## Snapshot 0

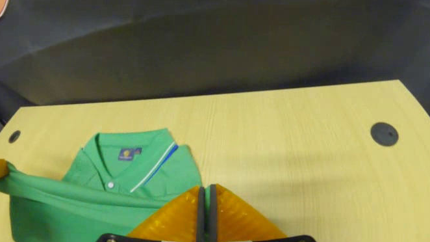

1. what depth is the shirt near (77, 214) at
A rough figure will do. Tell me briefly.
Measured from the camera, the shirt near (77, 214) is 8 inches away.
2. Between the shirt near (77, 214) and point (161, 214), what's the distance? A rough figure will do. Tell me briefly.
The straight-line distance between the shirt near (77, 214) and point (161, 214) is 8 inches.
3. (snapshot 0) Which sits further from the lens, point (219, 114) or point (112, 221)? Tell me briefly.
Ranking point (112, 221) and point (219, 114) by depth, the farther comes out as point (219, 114).
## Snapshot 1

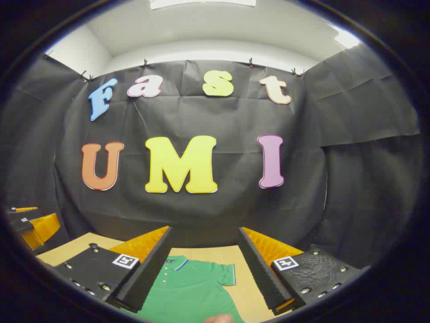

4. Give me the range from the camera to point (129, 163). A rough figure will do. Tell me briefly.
Looking through the camera, point (129, 163) is about 26 inches away.
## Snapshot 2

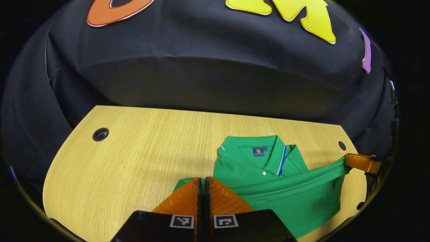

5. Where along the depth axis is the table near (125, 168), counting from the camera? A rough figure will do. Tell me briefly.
The table near (125, 168) is at a depth of 8 inches.
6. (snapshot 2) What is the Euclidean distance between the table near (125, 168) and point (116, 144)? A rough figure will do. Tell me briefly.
The segment joining the table near (125, 168) and point (116, 144) has a length of 3 inches.
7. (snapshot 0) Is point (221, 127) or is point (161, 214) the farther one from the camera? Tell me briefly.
Comparing how far point (221, 127) and point (161, 214) are from the camera, the farther is point (221, 127).
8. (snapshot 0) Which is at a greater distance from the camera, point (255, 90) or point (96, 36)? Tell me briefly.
Measured from the camera, the farther of point (255, 90) and point (96, 36) is point (255, 90).
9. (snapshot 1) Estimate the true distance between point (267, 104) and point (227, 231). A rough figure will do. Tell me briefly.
Measured point to point, point (267, 104) and point (227, 231) are 35 inches apart.
